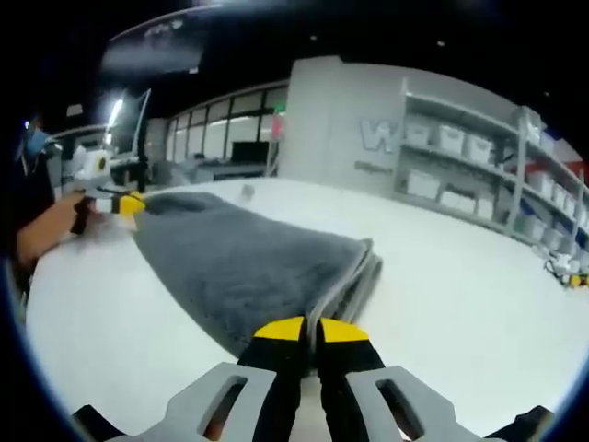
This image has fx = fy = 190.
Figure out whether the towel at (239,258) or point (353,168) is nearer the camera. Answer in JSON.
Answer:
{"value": "towel at (239,258)"}
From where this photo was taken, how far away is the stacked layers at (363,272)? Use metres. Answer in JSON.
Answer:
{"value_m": 0.18}
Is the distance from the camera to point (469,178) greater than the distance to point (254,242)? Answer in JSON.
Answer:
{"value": true}
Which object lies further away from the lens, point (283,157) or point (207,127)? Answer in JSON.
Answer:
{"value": "point (207,127)"}
